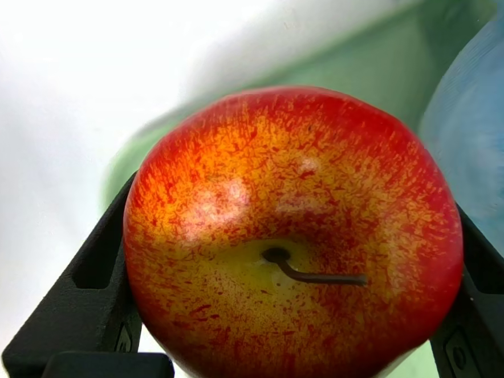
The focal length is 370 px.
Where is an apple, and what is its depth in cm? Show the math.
Pixel: (293, 231)
Edge pixels: (123, 238), (461, 238)
Size in the image = 461 − 123 = 338 px
Physical size ≈ 6.6 cm
Depth = focal length × physical size ÷ size in the image = 370 × 6.6 ÷ 338 = 7.2 cm
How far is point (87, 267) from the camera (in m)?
0.079
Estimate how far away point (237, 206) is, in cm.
6.7
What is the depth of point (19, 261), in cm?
18.5
